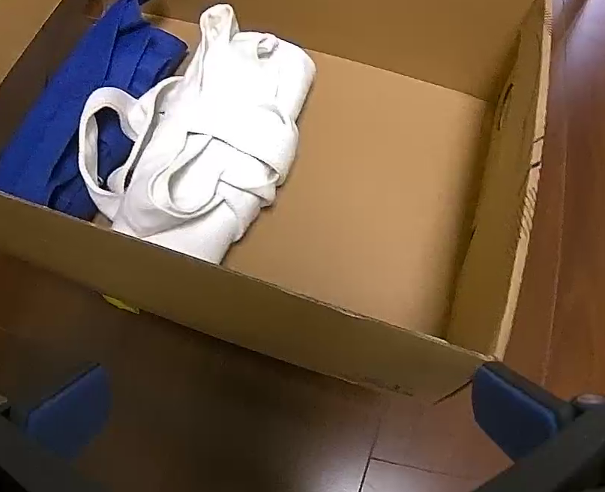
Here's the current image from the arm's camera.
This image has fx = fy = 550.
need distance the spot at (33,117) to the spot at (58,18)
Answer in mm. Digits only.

72

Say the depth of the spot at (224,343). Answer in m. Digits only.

0.501

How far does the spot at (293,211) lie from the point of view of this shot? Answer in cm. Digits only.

35.3

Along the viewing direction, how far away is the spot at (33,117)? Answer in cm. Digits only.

33.4

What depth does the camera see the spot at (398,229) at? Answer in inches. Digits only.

13.9

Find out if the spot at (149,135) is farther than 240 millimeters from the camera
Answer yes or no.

yes

